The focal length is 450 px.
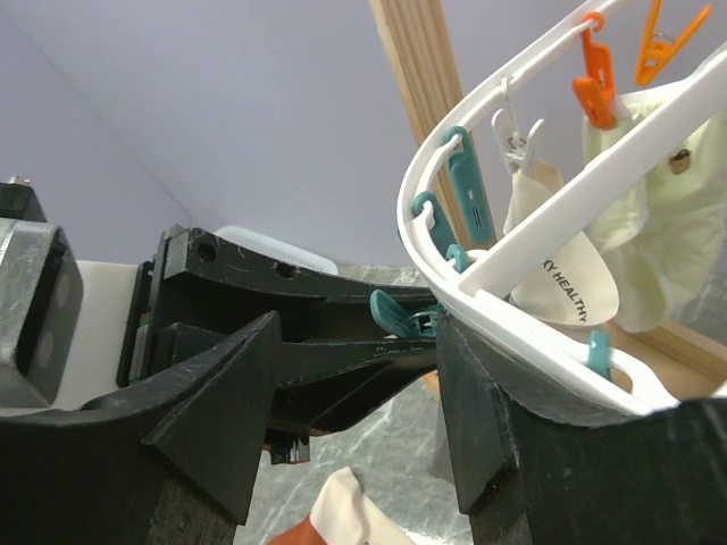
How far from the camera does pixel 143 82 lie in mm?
640

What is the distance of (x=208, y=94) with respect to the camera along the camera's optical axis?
61.7cm

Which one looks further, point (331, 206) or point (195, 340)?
point (331, 206)

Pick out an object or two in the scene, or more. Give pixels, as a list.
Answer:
- rim among orange clothespins (596, 80)

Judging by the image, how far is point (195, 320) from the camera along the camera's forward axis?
164 mm

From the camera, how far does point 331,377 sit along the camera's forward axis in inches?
7.19

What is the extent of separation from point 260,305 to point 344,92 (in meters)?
0.431

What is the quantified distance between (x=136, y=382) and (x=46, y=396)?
0.079 ft

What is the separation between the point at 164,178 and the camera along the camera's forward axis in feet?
2.704

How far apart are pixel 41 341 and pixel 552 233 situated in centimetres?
15.3

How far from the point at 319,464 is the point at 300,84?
0.489 m

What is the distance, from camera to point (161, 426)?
0.068 meters

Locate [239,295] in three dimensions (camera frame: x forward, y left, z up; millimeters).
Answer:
(171, 51, -10)

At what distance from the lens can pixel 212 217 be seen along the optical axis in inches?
34.39

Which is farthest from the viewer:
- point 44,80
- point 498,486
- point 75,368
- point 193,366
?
point 44,80

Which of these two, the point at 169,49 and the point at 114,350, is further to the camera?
the point at 169,49

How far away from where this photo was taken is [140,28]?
568 millimetres

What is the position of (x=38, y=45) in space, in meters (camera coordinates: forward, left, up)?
(0.657, 0.497, 0.333)
